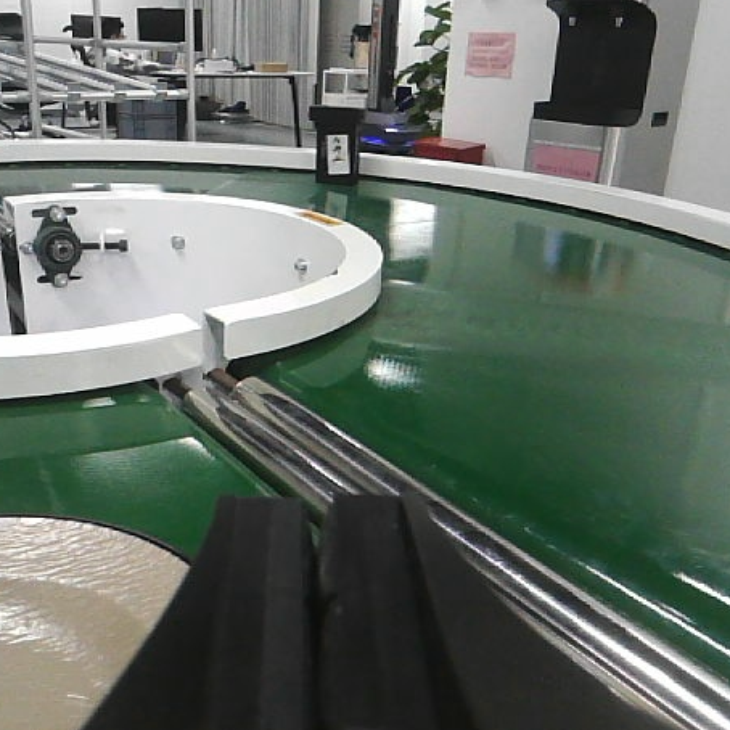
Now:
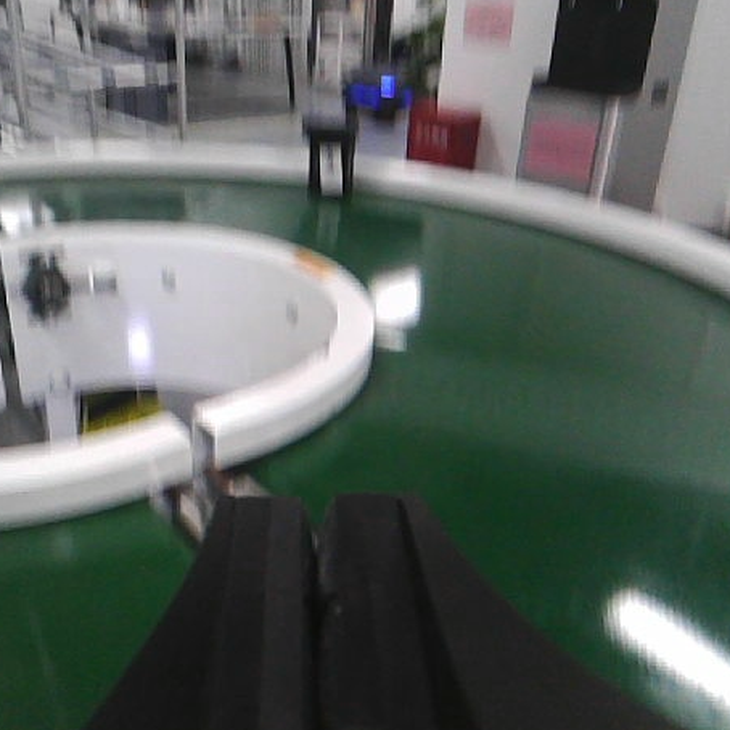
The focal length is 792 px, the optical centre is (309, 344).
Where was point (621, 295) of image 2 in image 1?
[628, 251]
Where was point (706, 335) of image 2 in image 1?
[715, 280]
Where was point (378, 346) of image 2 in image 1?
[387, 282]
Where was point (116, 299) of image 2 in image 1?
[127, 258]
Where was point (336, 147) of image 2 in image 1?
[343, 138]
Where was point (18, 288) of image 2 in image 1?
[30, 244]
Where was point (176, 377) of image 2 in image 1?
hidden
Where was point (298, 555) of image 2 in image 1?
on the gripper
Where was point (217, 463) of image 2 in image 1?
[228, 359]
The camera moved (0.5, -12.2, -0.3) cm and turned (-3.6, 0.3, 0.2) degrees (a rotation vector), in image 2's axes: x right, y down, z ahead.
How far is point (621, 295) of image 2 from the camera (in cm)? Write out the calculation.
Match in image 1: (628, 251)
Lens distortion: small
With the camera's turn undone = (628, 251) rotated by (3.6, -0.3, -0.2) degrees = (626, 199)
Parallax in y = 199 - 295 = -96 px
Pixels from centre = 199 - 344 = -145 px
Depth = (focal length * move down - pixels from centre * move ahead) / parallax = (792 * (-12.2) - (-145) * (-0.3)) / (-96) = (-9662.4 - 43.5) / (-96) = -9705.9 / (-96) = 101.1 cm
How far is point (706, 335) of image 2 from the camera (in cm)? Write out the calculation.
Match in image 1: (715, 280)
Lens distortion: small
With the camera's turn undone = (715, 280) rotated by (3.6, -0.3, -0.2) degrees = (712, 228)
Parallax in y = 228 - 335 = -107 px
Pixels from centre = 228 - 344 = -116 px
Depth = (focal length * move down - pixels from centre * move ahead) / parallax = (792 * (-12.2) - (-116) * (-0.3)) / (-107) = (-9662.4 - 34.8) / (-107) = -9697.2 / (-107) = 90.6 cm
